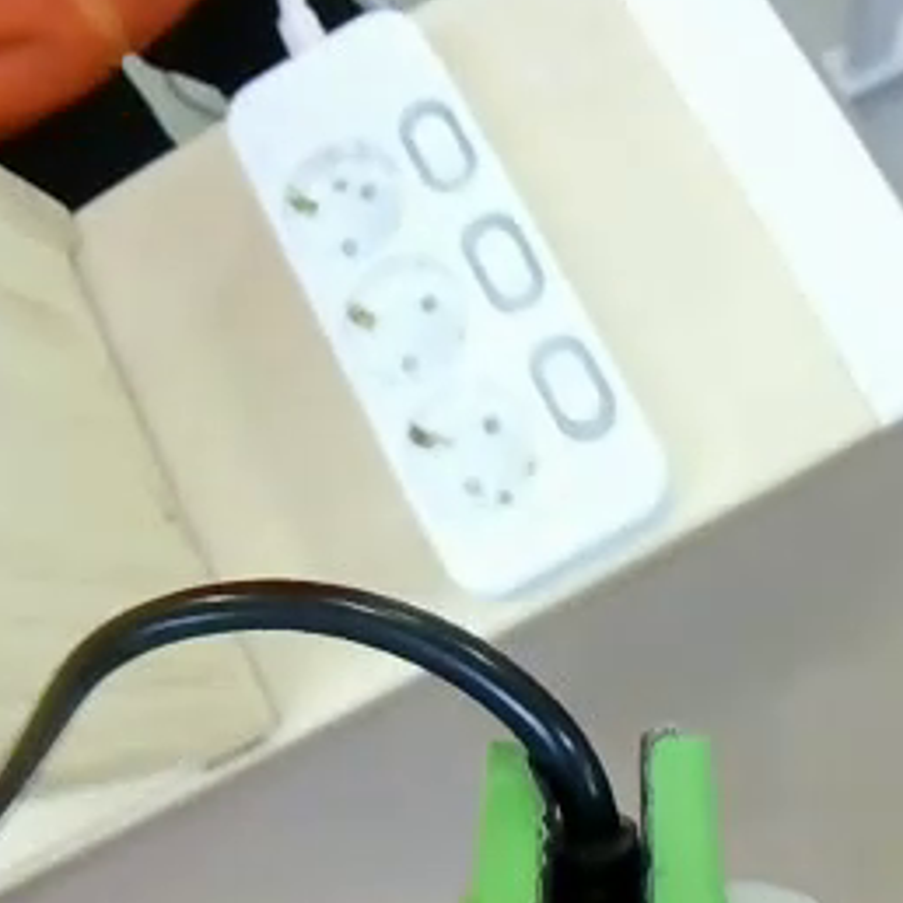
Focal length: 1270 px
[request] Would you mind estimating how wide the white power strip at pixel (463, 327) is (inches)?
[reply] I'd say 2.6 in.
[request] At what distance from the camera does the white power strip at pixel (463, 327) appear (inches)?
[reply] I'd estimate 14.1 in.
